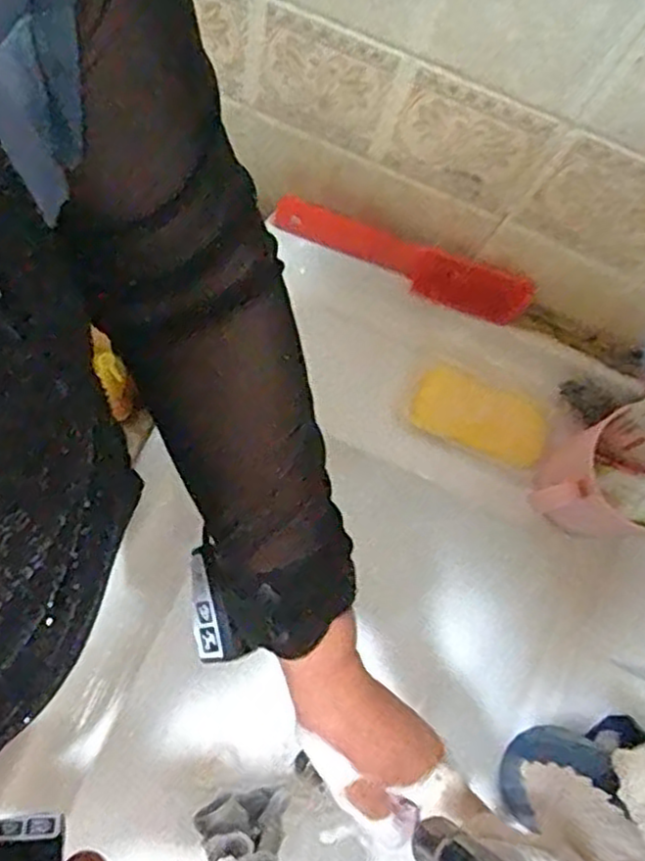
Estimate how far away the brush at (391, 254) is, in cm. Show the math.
Edge pixels: (270, 217), (529, 307)
Physical size parallel to the image plane ~ 22.0 cm
Size in pixels = sqrt((529 - 270)**2 + (307 - 217)**2) = 274 px
Focal length ~ 730 px
Distance from the camera = focal length * physical size / size in pixels = 730 * 22.0 / 274 = 58.6 cm
